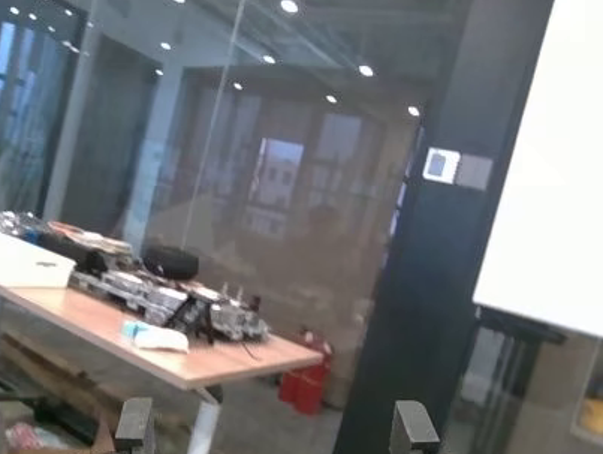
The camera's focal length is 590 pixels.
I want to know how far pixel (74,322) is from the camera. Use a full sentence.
Pixel (74,322) is at a depth of 1.42 m.
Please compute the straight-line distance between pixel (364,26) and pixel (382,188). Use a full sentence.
The direct distance between pixel (364,26) and pixel (382,188) works out to 0.61 m.
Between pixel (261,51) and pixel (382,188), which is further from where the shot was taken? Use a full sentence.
Comparing pixel (382,188) with pixel (261,51), the object at greater depth is pixel (261,51).
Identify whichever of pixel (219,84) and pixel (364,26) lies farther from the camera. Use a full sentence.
In this photo, of pixel (219,84) and pixel (364,26), the more distant one is pixel (219,84).
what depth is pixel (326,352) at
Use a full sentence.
Measured from the camera, pixel (326,352) is 1.95 m away.
